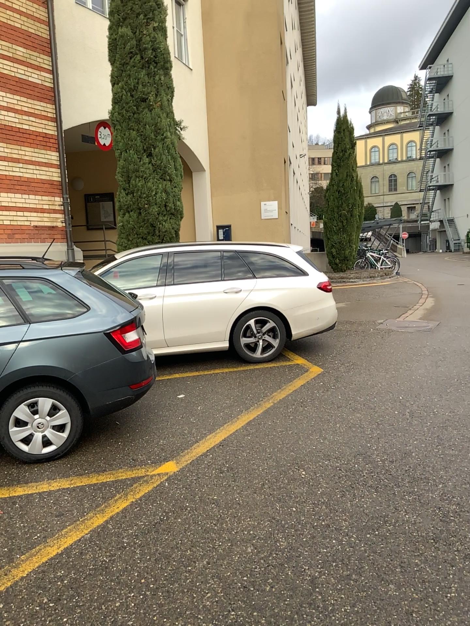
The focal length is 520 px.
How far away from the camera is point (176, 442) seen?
4047mm

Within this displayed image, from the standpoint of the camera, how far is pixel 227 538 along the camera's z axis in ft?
9.11

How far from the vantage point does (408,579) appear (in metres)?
2.41

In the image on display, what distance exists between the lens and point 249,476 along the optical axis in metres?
3.45

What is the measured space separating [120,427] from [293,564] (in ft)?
7.42

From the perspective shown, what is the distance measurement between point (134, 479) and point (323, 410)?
1816 mm

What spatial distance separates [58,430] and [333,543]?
2127mm

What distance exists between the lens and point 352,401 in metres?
4.73

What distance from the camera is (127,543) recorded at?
2.78 metres

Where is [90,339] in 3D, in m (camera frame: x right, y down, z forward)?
(-1.06, 0.25, 3.84)

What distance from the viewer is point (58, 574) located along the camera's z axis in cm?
254

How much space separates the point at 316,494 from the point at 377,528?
469 mm

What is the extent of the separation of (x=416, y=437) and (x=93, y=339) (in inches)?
99.9

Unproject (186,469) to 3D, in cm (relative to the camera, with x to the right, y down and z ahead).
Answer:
(-33, 113, 359)

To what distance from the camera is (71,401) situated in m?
3.80

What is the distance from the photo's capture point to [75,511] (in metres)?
3.11

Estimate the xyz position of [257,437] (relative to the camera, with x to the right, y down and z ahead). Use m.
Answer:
(0.18, 1.03, 4.07)
